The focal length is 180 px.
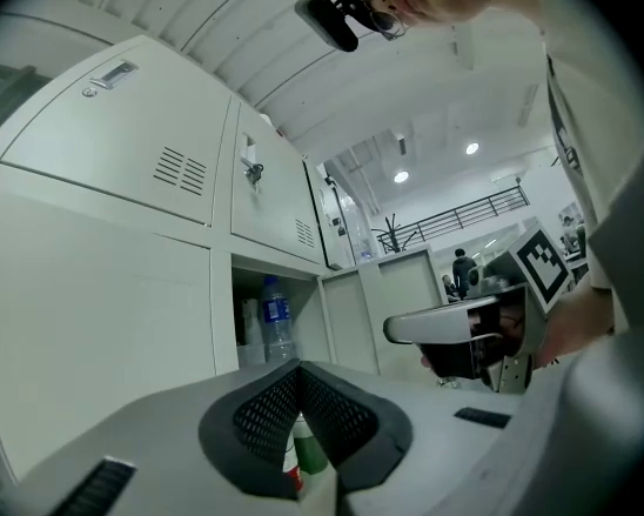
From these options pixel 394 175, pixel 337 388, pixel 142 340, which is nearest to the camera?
pixel 337 388

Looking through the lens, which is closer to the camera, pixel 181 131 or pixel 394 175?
pixel 181 131

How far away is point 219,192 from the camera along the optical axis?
22.8cm

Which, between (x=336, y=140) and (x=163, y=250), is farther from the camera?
(x=336, y=140)

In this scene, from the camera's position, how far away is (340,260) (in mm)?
529

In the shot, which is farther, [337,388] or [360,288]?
[360,288]

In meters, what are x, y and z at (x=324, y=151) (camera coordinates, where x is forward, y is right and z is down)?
(1.511, 0.043, -0.981)

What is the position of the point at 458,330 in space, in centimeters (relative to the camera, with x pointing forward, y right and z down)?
(11.5, 10.8, 5.4)

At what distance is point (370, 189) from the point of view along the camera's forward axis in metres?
5.476

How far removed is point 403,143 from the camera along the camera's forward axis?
3.993 meters

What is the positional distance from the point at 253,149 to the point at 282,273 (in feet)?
0.927

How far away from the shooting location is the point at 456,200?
5.024 metres

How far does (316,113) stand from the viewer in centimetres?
133.2

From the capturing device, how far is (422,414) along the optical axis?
1.70 inches

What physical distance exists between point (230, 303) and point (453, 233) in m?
6.636

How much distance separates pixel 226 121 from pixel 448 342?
0.487 meters

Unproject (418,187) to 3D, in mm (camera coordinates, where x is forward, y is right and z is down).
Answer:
(5604, 3327, -2418)

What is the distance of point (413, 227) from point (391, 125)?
5139mm

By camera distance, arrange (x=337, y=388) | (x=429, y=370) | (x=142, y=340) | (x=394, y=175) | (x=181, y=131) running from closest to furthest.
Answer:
(x=337, y=388)
(x=142, y=340)
(x=181, y=131)
(x=429, y=370)
(x=394, y=175)

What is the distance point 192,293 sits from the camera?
5.99 inches

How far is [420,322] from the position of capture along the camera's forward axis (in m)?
0.133

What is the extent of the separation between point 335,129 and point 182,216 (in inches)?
66.62

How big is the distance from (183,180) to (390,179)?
6032 millimetres
